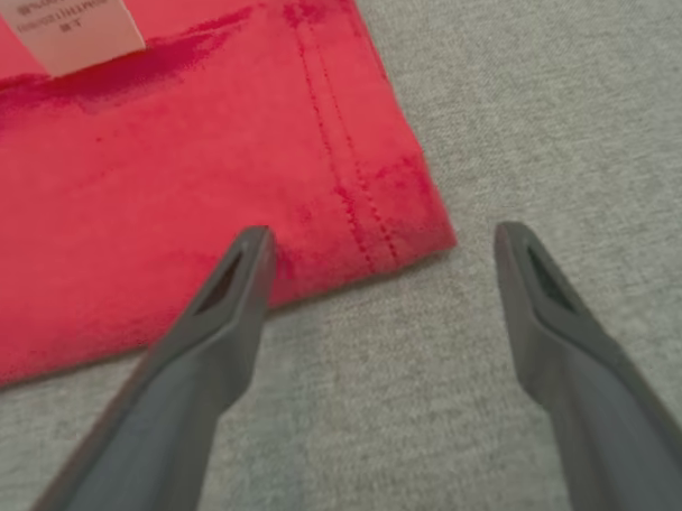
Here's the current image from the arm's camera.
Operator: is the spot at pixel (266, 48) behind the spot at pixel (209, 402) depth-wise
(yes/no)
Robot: yes
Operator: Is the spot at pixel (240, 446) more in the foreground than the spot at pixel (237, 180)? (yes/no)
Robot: yes
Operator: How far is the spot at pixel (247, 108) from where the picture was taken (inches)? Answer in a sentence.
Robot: The depth of the spot at pixel (247, 108) is 5.8 inches.
